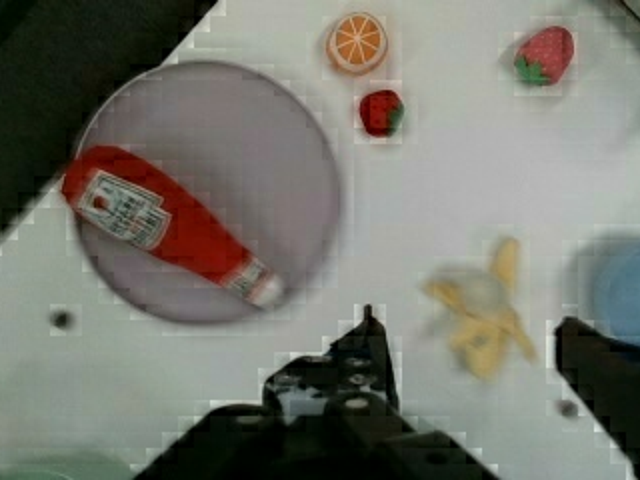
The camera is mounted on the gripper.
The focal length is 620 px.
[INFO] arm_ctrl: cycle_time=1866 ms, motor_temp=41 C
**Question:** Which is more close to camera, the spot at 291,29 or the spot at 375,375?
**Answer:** spot at 375,375

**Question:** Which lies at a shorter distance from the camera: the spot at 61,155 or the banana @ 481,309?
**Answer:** banana @ 481,309

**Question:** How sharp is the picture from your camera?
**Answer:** The image is rather soft and blurry, with blocky compression marks in places.

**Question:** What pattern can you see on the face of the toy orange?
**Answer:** It has pale lines radiating from the center, like the segments of a cut orange.

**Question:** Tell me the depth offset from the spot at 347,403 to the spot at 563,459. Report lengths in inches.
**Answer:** 19.4

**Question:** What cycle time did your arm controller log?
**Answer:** 1866 ms

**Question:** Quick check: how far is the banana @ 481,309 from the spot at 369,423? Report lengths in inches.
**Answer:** 20.6

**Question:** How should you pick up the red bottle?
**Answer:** Grip it gently across its body, without squeezing hard, and lift it slowly so it doesn't slip.

